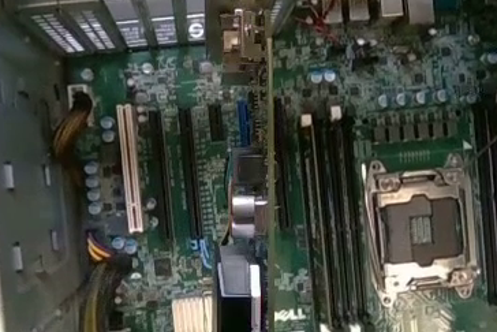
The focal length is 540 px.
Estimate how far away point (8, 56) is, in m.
0.27
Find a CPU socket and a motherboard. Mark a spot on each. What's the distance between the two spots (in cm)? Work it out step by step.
CPU socket: pixel (419, 209), depth ~ 37.3 cm
Motherboard: pixel (408, 260), depth ~ 37.4 cm
Gap in the image plane ~ 3.6 cm
Depth gap = 37.4 - 37.3 = 0.1 cm
Straight-line distance = sqrt(gap in the image plane**2 + depth gap**2) = sqrt(3.6**2 + 0.1**2) = 3.6 cm
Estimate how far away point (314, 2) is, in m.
0.34
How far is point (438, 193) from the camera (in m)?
0.37
